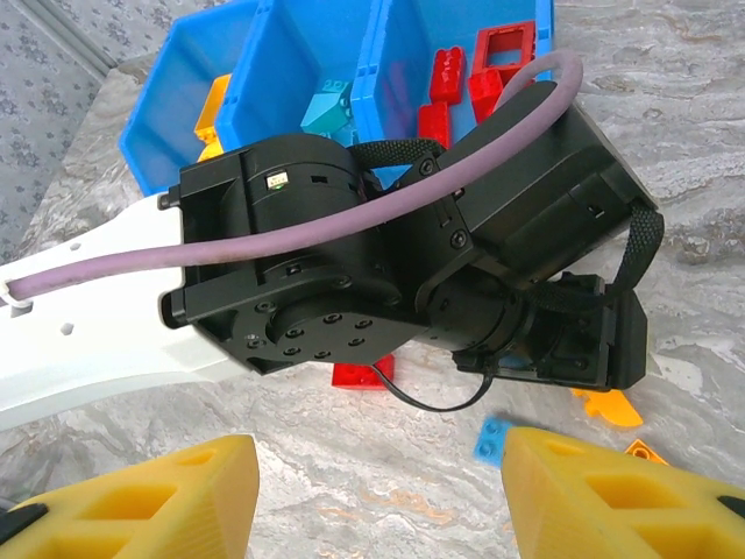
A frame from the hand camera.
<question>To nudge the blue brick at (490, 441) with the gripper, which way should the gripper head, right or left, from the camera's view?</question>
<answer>right</answer>
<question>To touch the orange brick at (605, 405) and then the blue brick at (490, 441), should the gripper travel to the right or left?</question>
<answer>left</answer>
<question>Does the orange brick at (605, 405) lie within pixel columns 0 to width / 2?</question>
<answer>no</answer>
